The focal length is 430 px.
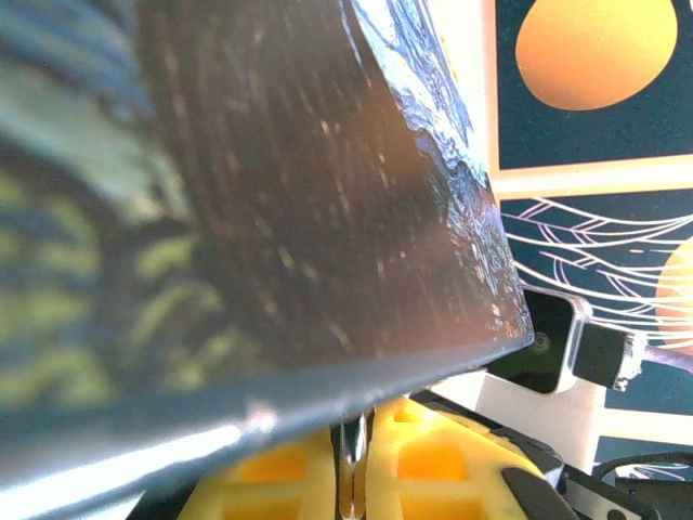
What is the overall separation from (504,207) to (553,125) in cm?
12.4

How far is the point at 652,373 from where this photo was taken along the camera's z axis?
0.582 m

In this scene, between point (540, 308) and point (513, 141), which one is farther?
point (513, 141)

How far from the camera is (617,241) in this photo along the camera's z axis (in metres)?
0.568

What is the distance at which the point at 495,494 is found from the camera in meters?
0.057

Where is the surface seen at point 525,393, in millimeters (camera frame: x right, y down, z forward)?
(78, 57, 184)

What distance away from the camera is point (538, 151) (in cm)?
58.0

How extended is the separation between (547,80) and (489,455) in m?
0.617

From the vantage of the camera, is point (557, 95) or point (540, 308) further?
point (557, 95)

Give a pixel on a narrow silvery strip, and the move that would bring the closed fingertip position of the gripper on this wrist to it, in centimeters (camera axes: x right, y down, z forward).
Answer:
(350, 471), offset (0.0, -0.1, -2.6)

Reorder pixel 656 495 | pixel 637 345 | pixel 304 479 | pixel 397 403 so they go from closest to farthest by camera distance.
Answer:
pixel 304 479 < pixel 397 403 < pixel 637 345 < pixel 656 495

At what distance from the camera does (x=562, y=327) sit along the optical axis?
17.5cm

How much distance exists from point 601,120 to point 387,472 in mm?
625

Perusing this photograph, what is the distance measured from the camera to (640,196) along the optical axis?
0.550 meters

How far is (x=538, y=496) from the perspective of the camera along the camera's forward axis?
5.6cm

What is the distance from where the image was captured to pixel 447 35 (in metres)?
0.585

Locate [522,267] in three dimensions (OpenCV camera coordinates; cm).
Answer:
(25.5, 0.7, 61.3)

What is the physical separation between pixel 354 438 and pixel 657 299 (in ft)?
2.110
